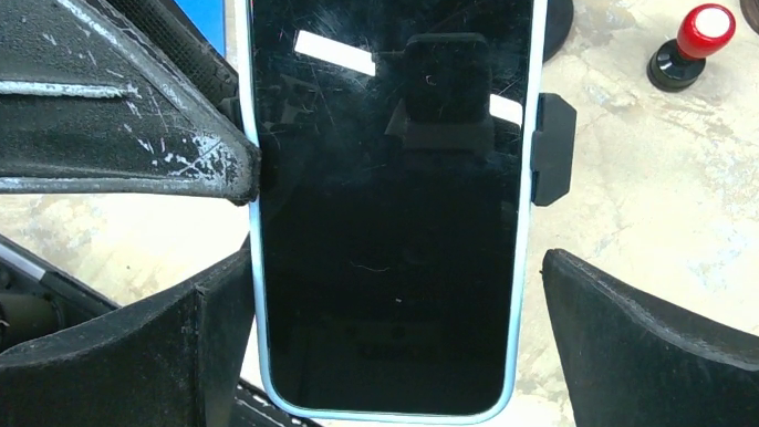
Depth reading at the red-topped knob near (708,25)?

Judging by eye, the red-topped knob near (708,25) is 34.4cm from the camera.

Estimate depth: the phone near (392,24).

The phone near (392,24) sits 11.4cm from the camera.

how much to nudge the hand left or right for the red-topped knob near (708,25)

Measured sideways from the fingers, the position of the red-topped knob near (708,25) is 22.1cm to the right.

